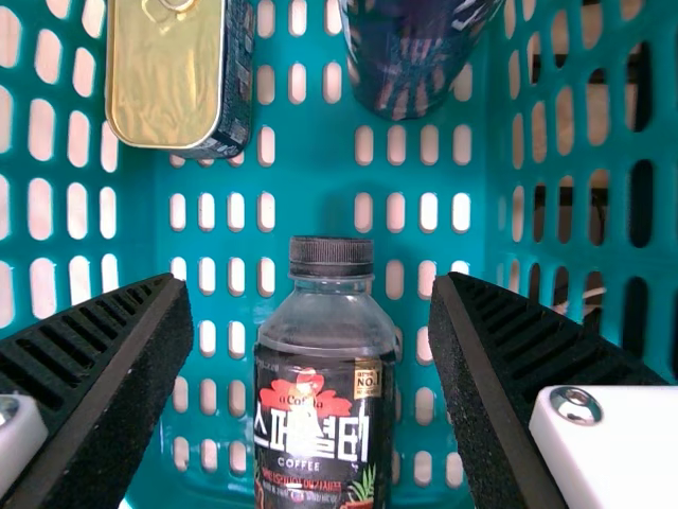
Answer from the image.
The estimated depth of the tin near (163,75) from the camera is 19.2 cm.
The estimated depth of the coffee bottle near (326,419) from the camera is 16.9 cm.
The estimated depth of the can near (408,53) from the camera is 13.9 cm.
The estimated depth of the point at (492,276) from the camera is 22.0 cm.
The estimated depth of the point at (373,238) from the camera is 23.4 cm.
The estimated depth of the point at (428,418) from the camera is 23.6 cm.
